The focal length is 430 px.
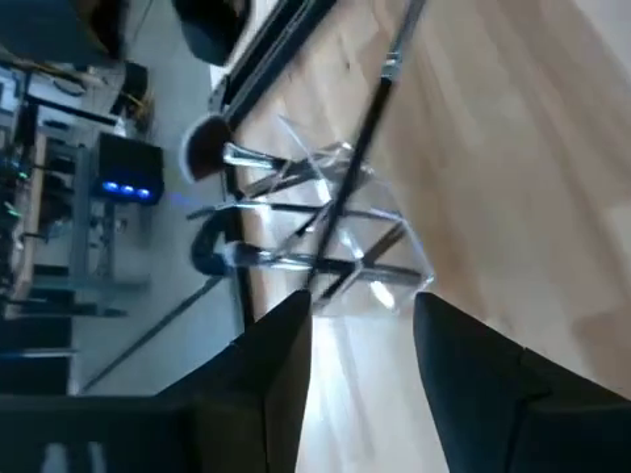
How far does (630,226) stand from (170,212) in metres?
3.242

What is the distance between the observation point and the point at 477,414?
0.070 metres

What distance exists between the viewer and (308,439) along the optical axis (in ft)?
1.258

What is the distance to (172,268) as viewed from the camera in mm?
2987

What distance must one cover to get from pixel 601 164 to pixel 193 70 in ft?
11.119

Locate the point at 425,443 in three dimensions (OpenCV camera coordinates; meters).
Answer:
(0.076, 0.143, 0.289)

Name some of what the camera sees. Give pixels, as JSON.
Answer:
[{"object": "held brush", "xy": [367, 118]}, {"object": "holder", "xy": [347, 243]}]

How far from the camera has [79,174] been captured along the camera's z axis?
3479 millimetres

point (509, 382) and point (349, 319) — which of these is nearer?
point (509, 382)

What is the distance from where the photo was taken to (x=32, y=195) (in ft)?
10.429

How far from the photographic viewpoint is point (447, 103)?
32.2 cm

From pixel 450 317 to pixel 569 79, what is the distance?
23.6 centimetres

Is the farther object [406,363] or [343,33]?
[343,33]

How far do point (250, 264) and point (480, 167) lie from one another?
0.174 meters

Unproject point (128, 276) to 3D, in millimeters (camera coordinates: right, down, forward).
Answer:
(-1578, 339, 3644)

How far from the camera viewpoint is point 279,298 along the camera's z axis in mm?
454

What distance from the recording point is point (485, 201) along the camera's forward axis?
28.4 cm

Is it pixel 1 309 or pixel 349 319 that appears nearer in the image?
pixel 349 319
